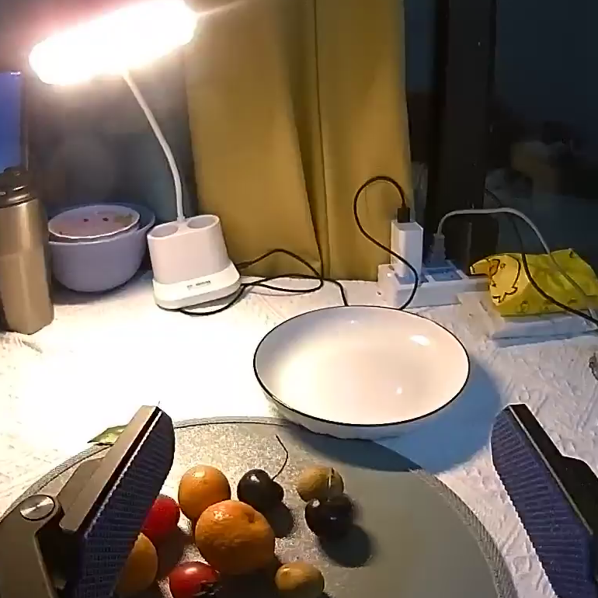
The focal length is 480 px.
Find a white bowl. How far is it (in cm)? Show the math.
Position in the image: (362, 369)
Endpoints: (254, 372), (469, 372)
Apparent size = 469 − 254 = 215 px
True size ≈ 17.5 cm
Depth = focal length × true size / apparent size = 480 × 17.5 / 215 = 39.1 cm
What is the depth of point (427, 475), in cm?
30.3
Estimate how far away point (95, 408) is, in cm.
35.4
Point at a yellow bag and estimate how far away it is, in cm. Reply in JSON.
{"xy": [513, 295], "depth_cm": 46.2}
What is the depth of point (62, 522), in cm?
6.4
